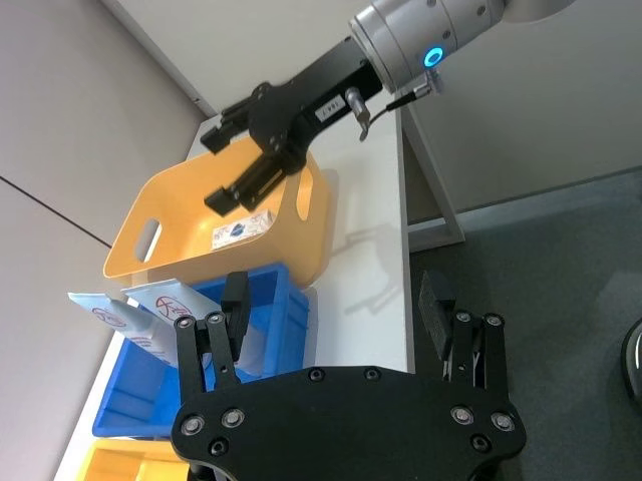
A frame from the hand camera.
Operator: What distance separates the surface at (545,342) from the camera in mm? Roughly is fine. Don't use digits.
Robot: eight hundred eighty-three millimetres
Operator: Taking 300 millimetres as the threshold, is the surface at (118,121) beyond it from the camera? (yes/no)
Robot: yes
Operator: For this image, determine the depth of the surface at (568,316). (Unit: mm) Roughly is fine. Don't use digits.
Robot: eight hundred ninety-four millimetres
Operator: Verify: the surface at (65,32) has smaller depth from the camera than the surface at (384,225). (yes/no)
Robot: no
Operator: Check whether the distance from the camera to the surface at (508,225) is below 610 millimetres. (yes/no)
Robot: no
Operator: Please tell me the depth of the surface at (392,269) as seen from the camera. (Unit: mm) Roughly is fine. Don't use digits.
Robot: four hundred forty-five millimetres
